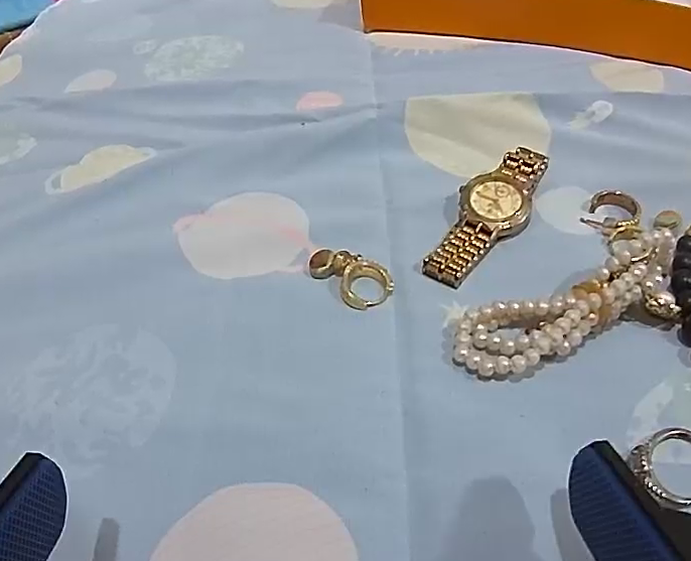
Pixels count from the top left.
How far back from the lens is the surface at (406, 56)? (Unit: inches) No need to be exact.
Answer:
11
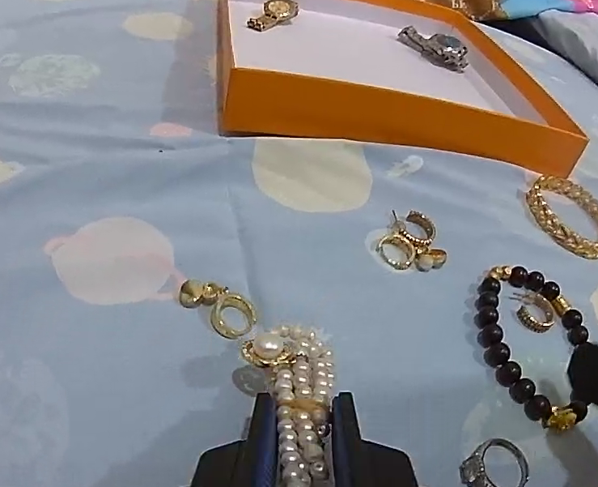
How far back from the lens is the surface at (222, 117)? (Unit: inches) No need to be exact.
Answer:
9
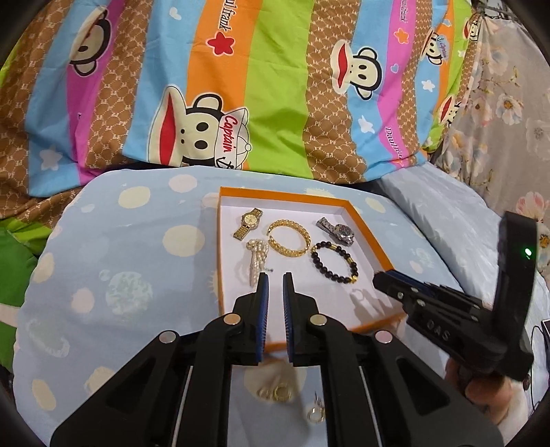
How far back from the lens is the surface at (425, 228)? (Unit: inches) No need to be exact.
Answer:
15
